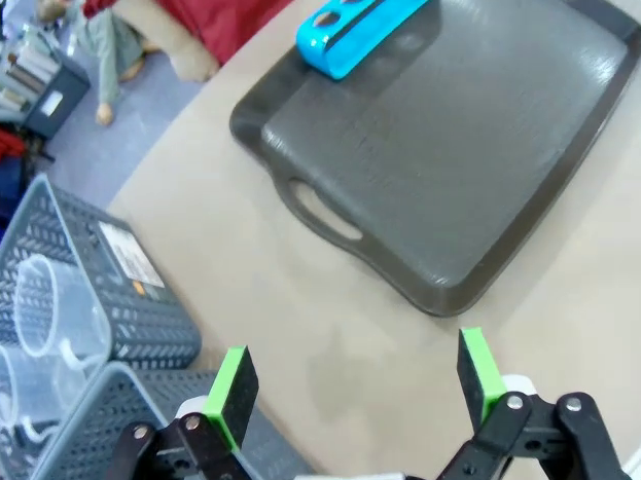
What's the front-to-back distance from point (390, 359) to point (0, 181), relative to the camera? Roughly is fine.
=> 150 centimetres.
What's the camera depth reading for point (608, 243)? Roughly is fine.
=> 25 centimetres.
What's the camera's distance to point (458, 30)? Roughly is fine.
=> 33 centimetres.
Quick one: depth of point (607, 128)? Roughly is fine.
=> 26 centimetres.
